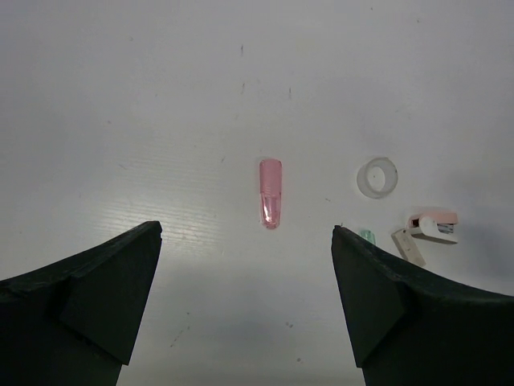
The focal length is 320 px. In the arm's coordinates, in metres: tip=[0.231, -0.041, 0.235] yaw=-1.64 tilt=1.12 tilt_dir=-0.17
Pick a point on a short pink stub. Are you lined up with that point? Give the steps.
Short pink stub: at (270, 166)
Going straight down, the gripper lands at: (210, 252)
Gap right in the picture ~ 0.066 m
Gap up in the picture ~ 0.105 m
Picture right, in the arm's axes = (cos(yaw), sin(yaw)) = (cos(-1.64), sin(-1.64)) = (-0.069, -0.998)
Picture up, in the arm's axes = (-sin(yaw), cos(yaw)) = (0.998, -0.069)
Move = gap right * picture right + gap up * picture up = 0.066 * (-0.069, -0.998) + 0.105 * (0.998, -0.069) = (0.100, -0.073) m
Goal = tip + move = (0.231, -0.041) + (0.100, -0.073) = (0.331, -0.114) m
Distance to move = sqrt(0.100**2 + (-0.073)**2) = 0.124 m
Lined up (within 0.02 m)? 0.124 >= 0.02, so no
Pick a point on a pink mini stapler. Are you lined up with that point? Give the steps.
Pink mini stapler: at (430, 225)
Going straight down, the gripper lands at: (210, 252)
Gap right in the picture ~ 0.274 m
Gap up in the picture ~ 0.038 m
Picture right, in the arm's axes = (cos(yaw), sin(yaw)) = (cos(-1.64), sin(-1.64)) = (-0.069, -0.998)
Picture up, in the arm's axes = (-sin(yaw), cos(yaw)) = (0.998, -0.069)
Move = gap right * picture right + gap up * picture up = 0.274 * (-0.069, -0.998) + 0.038 * (0.998, -0.069) = (0.019, -0.276) m
Goal = tip + move = (0.231, -0.041) + (0.019, -0.276) = (0.250, -0.317) m
Distance to move = sqrt(0.019**2 + (-0.276)**2) = 0.277 m
Lined up (within 0.02 m)? 0.277 >= 0.02, so no
